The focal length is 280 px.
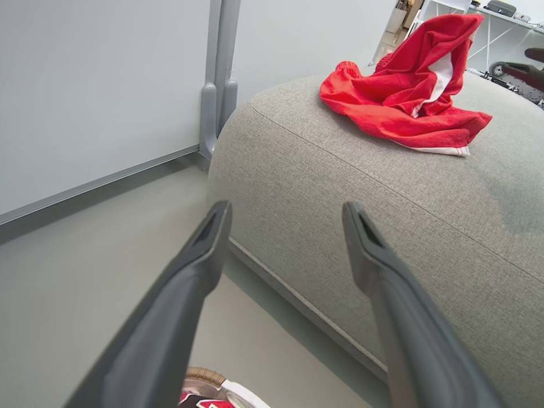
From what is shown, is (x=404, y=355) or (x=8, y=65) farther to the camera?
(x=8, y=65)

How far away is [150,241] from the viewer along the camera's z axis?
55.6cm

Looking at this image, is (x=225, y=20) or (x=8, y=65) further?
(x=225, y=20)

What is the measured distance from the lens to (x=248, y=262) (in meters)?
0.48

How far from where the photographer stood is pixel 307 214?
338 mm

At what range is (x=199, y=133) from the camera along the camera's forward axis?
69.2cm

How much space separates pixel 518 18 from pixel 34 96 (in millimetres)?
3803

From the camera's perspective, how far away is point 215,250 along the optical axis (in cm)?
8.5

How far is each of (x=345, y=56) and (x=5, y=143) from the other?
3.533 ft

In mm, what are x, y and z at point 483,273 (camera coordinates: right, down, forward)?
(205, 68, 259)

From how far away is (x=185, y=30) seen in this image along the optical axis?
50.8 centimetres

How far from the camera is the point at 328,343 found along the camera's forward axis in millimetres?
488

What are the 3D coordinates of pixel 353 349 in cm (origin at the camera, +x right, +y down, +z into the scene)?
(11.9, 21.2, 40.1)

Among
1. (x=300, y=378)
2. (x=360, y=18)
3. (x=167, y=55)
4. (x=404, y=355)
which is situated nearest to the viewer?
(x=404, y=355)

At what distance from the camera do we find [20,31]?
1.088 feet

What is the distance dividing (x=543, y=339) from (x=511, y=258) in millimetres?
79

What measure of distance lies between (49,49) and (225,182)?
30.4 cm

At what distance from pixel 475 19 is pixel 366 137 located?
17.9cm

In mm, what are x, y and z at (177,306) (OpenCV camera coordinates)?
(-23, 25, 68)

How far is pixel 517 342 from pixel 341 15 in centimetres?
98.9

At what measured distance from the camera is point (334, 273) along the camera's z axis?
344 mm

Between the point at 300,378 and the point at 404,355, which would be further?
the point at 300,378

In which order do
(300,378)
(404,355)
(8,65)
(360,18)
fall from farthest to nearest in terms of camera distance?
(360,18), (300,378), (8,65), (404,355)
